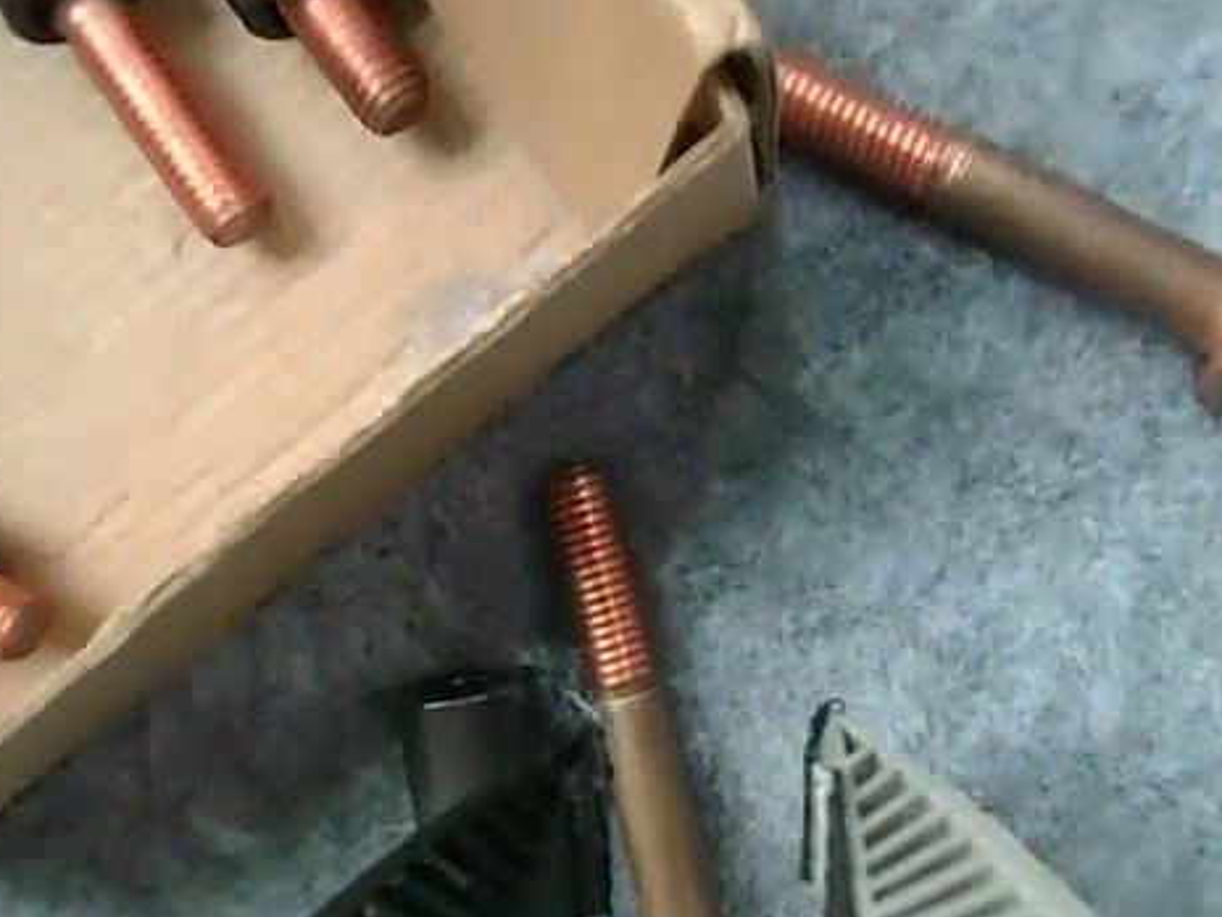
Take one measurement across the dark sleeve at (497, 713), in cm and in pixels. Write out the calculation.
Actual size ≈ 2.0 cm
Endpoints: (407, 757), (549, 688)
Size in pixels = √((549 − 407)² + (757 − 688)²) = 158 px
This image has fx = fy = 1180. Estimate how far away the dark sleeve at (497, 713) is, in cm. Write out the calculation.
Depth = focal length × actual size / size in pixels = 1180 × 2.0 / 158 = 14.9 cm
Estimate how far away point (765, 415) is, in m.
0.149
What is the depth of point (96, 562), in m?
0.157
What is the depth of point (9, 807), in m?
0.168
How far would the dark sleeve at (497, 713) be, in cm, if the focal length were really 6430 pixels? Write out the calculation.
Depth = focal length × actual size / size in pixels = 6430 × 2.0 / 158 = 81.4 cm
